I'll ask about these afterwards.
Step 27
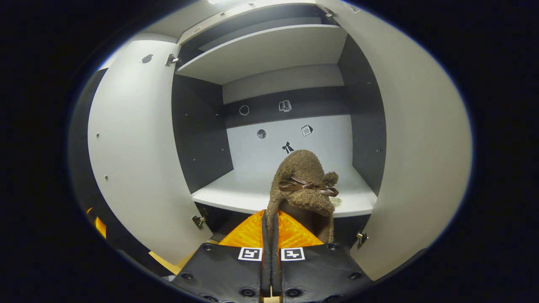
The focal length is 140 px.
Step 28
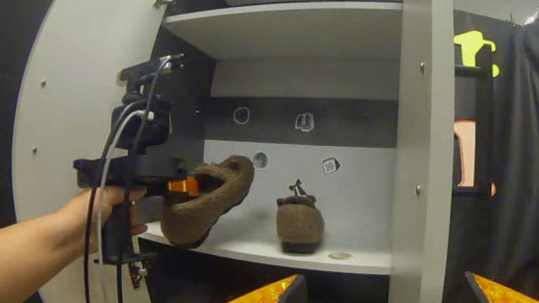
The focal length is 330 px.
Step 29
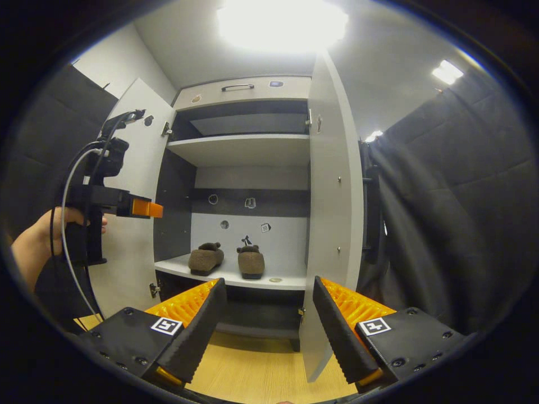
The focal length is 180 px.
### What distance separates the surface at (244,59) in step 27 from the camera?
31.3 cm.

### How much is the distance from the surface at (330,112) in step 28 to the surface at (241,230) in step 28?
35.3 cm.

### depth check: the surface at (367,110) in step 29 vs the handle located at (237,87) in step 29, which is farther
The surface at (367,110) in step 29.

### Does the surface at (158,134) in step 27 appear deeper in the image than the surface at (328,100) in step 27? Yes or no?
No.

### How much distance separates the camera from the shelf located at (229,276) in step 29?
47.8 cm.

